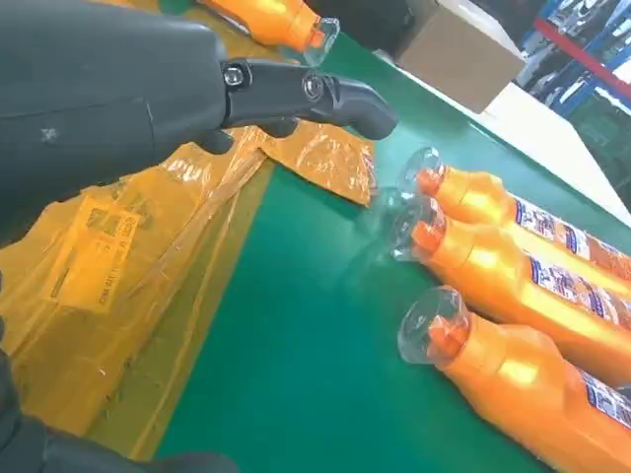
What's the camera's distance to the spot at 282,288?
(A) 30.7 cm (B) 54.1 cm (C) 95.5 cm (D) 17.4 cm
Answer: (A) 30.7 cm
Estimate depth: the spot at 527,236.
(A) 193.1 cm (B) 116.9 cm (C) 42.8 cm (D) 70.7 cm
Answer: (C) 42.8 cm
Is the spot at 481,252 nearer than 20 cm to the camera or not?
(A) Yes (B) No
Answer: (B) No
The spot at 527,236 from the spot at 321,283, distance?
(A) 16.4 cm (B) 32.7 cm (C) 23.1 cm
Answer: (C) 23.1 cm
